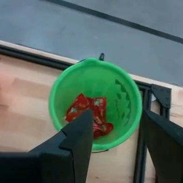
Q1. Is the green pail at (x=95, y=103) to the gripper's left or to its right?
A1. I'd say left.

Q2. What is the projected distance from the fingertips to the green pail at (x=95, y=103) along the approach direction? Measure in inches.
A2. The green pail at (x=95, y=103): 11.0 inches.

